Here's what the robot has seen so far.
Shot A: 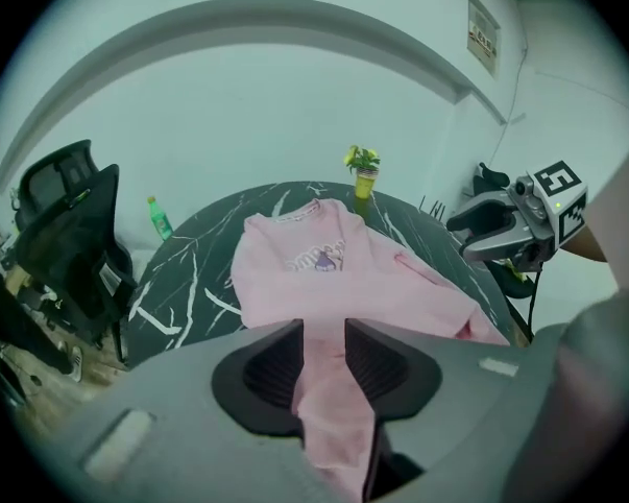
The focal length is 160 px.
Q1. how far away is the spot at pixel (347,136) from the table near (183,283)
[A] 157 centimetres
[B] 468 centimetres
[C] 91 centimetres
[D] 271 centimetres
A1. C

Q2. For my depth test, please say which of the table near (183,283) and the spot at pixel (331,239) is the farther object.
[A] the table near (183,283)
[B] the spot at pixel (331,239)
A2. B

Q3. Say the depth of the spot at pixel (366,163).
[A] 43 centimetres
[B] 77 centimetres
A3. A

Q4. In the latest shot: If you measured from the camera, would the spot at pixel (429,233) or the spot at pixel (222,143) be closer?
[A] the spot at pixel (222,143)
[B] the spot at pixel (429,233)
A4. B

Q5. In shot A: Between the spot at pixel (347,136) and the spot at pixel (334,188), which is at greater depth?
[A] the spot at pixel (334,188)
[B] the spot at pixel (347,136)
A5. B

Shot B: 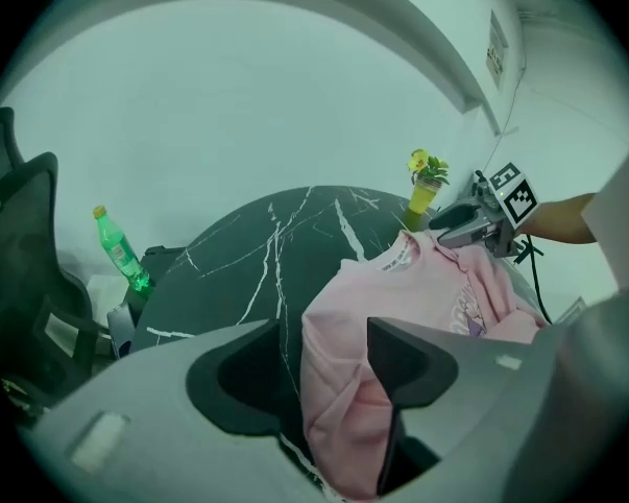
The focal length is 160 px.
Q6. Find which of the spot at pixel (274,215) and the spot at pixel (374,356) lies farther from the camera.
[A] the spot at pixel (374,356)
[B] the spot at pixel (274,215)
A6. B

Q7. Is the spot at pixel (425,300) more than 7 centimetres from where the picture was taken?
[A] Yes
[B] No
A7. A

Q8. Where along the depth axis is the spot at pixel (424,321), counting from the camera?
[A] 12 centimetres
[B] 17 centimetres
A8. A

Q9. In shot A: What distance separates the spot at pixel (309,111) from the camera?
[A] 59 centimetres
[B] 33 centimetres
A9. A

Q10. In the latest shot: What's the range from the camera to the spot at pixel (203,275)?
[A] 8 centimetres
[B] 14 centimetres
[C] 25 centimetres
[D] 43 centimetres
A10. B

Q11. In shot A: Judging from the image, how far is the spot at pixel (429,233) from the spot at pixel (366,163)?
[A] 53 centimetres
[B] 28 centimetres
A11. B

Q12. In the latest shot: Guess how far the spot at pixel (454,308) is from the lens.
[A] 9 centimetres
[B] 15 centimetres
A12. B

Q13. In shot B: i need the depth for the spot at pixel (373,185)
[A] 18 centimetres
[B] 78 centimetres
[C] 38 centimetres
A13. B

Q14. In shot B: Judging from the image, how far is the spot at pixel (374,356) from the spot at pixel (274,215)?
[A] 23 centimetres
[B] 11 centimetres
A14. A

